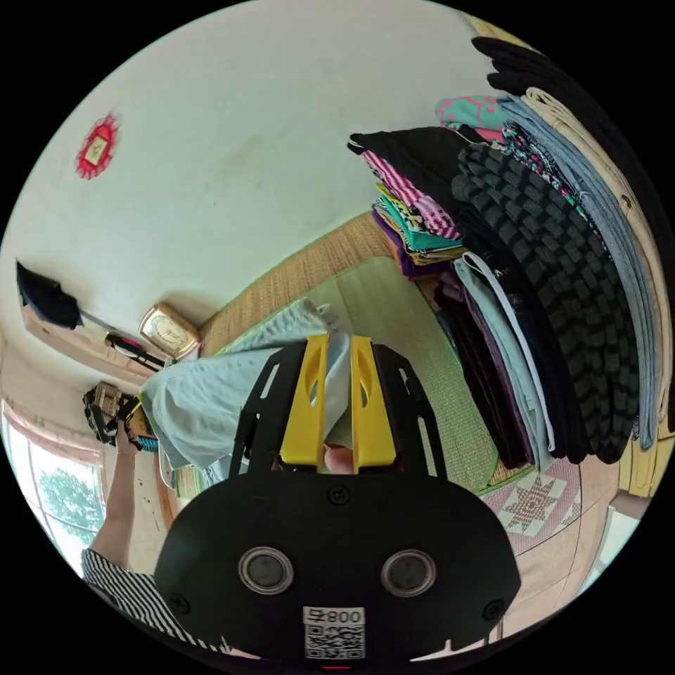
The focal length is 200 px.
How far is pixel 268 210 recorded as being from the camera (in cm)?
50.1

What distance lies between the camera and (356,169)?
1.465ft

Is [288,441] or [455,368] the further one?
[455,368]

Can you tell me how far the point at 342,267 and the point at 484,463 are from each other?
0.554 meters

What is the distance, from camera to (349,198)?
52.7cm

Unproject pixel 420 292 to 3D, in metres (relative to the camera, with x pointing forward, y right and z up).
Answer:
(0.401, 0.172, 0.105)

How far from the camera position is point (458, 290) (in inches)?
10.23

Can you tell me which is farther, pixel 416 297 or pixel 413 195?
pixel 416 297

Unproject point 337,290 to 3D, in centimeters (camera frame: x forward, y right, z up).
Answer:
(50.5, -0.9, 13.0)

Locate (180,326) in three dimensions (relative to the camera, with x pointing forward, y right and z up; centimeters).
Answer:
(68.8, -70.1, 6.0)

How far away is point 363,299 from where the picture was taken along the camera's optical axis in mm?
459

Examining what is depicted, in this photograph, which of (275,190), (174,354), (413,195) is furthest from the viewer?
(174,354)

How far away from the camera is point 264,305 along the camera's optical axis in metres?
0.628

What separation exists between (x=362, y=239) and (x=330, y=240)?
4.72 inches

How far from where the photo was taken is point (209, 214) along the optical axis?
44.4 centimetres

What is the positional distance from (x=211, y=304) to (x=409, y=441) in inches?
35.73

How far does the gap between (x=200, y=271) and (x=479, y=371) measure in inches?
33.78

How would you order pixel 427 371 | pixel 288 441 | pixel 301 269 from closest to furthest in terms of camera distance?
pixel 288 441 < pixel 427 371 < pixel 301 269

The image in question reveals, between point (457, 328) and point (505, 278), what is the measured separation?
0.119m

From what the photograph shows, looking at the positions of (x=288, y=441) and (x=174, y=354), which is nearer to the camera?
(x=288, y=441)

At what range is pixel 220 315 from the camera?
29.79 inches

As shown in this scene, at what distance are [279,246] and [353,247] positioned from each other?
0.876 feet

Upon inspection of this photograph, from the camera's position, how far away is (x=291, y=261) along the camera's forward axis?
0.648 m
